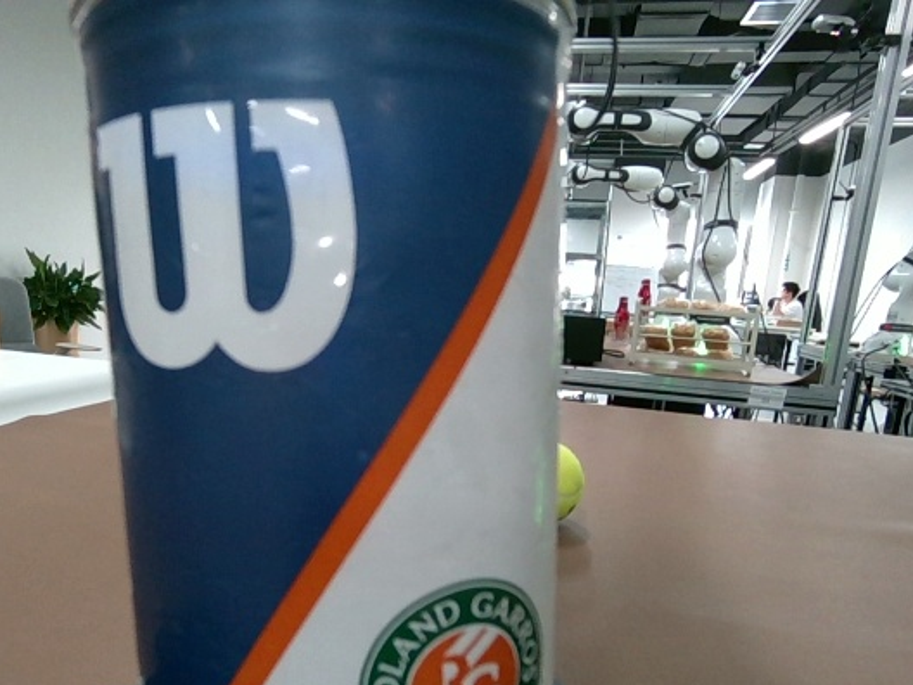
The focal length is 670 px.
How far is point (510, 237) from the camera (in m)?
0.077
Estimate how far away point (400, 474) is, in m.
0.076
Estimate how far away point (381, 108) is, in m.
0.068
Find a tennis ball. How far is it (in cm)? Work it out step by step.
Location: (571, 476)
Endpoints: (571, 452), (571, 511)
Apparent size = 511 - 452 = 59 px
Physical size ≈ 4.5 cm
Depth = focal length * physical size / apparent size = 670 * 4.5 / 59 = 51.1 cm
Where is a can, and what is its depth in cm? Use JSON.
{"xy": [329, 194], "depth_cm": 6.9}
